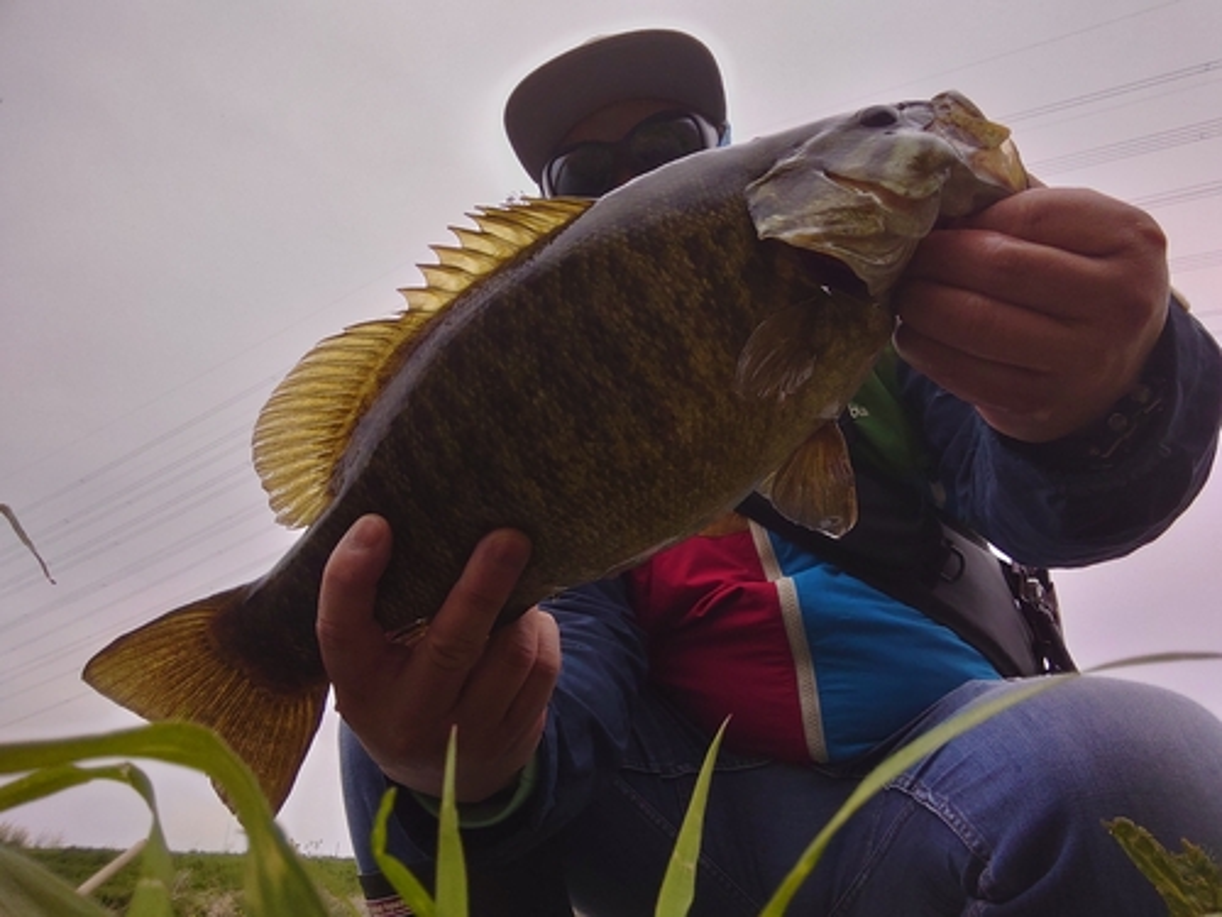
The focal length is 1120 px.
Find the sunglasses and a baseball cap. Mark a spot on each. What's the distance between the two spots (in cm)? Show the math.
Sunglasses: pixel (626, 155), depth: about 91.3 cm
Baseball cap: pixel (609, 86), depth: about 96.7 cm
Gap in the image plane: about 7.5 cm
Depth gap = 96.7 - 91.3 = 5.4 cm
Straight-line distance = sqrt(gap in the image plane^2 + depth gap^2) = sqrt(7.5^2 + 5.4^2) = 9.2 cm
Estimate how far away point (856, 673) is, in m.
0.677
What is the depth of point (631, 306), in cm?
48.6
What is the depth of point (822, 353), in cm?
50.1
